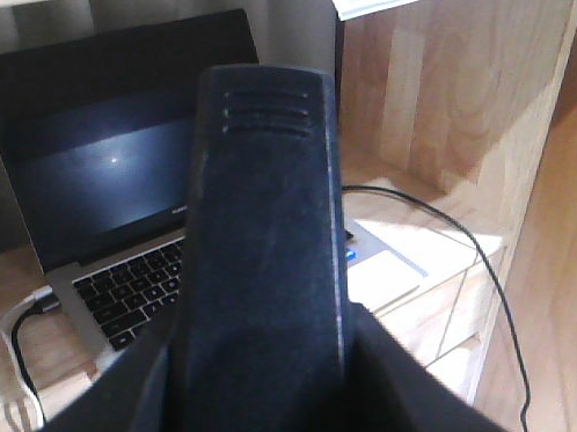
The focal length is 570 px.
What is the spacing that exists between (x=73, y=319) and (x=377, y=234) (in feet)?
1.109

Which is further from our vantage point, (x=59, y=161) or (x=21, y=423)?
(x=59, y=161)

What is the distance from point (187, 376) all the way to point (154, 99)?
577 mm

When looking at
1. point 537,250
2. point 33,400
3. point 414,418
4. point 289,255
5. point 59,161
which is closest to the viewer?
point 414,418

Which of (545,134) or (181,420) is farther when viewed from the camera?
(545,134)

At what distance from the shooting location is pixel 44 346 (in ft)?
1.679

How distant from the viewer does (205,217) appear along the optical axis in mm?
104

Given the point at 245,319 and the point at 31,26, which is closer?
the point at 245,319

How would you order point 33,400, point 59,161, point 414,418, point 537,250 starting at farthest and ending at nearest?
1. point 537,250
2. point 59,161
3. point 33,400
4. point 414,418

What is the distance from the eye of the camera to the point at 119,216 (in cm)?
61.6

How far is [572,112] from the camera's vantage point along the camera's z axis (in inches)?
24.10

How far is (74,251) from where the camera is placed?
1.940 feet

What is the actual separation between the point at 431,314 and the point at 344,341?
571 mm

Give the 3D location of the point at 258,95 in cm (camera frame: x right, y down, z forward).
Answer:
(-0.6, -2.4, 11.4)

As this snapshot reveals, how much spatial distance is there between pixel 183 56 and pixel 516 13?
35.6 cm

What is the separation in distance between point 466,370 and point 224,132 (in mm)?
721

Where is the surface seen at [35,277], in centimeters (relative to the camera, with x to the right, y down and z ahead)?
(-26.8, 6.5, 59.6)

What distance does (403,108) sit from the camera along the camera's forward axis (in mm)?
748

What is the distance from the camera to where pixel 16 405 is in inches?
18.11

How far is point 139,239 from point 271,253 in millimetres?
548

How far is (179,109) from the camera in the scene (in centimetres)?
64.9

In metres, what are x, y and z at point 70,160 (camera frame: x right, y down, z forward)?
(-0.227, -0.058, 0.583)

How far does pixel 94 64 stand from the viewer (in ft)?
1.966
